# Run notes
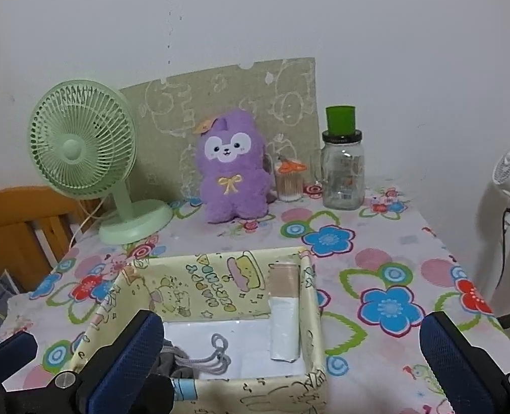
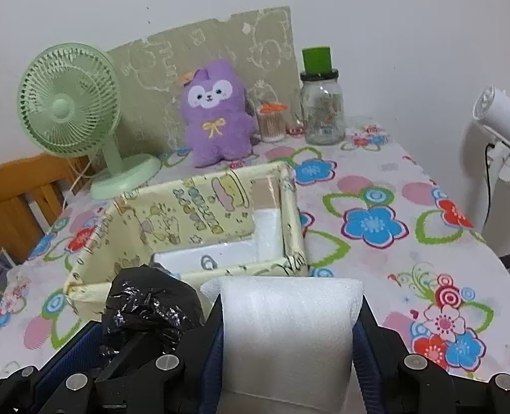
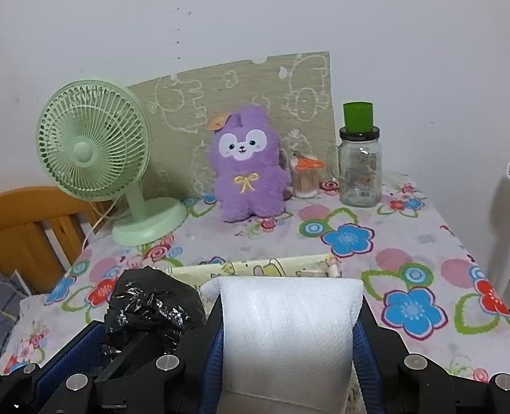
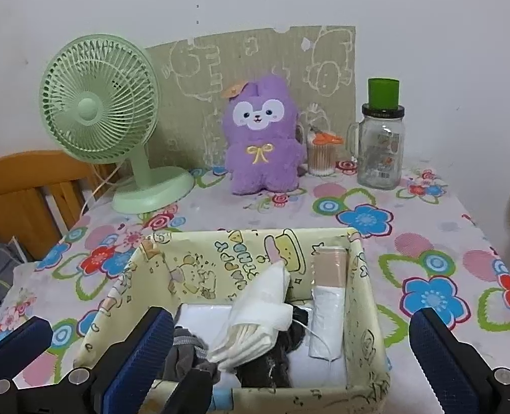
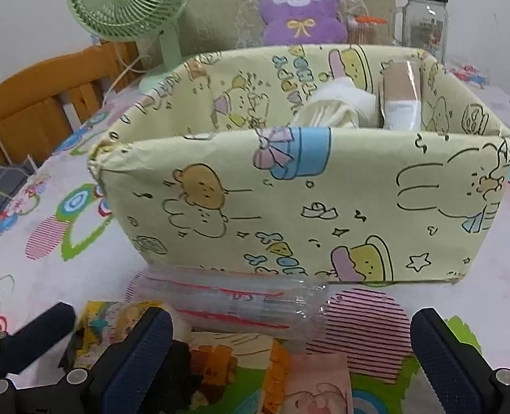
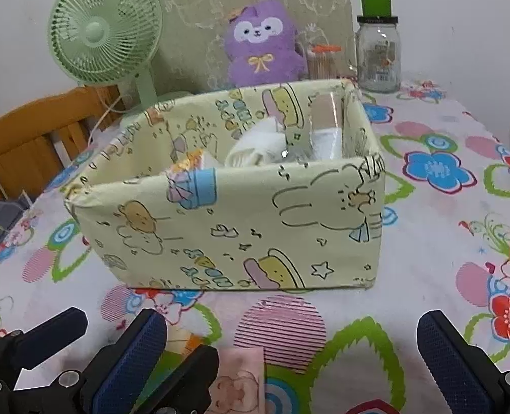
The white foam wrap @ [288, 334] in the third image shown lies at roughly 3.8 in from the camera.
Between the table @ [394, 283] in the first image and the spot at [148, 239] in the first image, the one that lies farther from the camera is the spot at [148, 239] in the first image.
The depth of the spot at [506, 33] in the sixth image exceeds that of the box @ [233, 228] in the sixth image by 11.0 in.
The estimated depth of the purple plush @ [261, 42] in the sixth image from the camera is 19.3 in.
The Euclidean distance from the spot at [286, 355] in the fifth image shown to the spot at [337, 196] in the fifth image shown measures 2.9 in.
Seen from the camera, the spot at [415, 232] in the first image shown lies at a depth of 17.6 in.
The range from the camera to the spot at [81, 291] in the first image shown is 17.4 in.
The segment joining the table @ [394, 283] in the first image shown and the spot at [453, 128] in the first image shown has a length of 18.6 in.
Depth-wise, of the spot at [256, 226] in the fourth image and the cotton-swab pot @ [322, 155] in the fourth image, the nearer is the spot at [256, 226] in the fourth image.
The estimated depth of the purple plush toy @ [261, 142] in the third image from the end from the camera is 20.0 in.
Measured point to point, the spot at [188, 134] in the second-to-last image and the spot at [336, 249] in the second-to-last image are 5.6 in apart.
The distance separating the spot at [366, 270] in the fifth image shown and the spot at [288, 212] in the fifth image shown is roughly 2.2 in.
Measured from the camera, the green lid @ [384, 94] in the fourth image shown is 16.9 in away.
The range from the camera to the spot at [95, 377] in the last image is 2.7 in.
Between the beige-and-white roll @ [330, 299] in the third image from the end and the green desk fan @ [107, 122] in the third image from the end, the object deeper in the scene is the green desk fan.
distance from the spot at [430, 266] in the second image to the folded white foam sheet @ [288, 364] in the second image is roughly 9.7 in
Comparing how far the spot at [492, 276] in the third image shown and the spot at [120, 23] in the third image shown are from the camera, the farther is the spot at [492, 276] in the third image shown.
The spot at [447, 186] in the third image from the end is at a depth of 19.0 in.
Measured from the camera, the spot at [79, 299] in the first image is 16.7 in away.
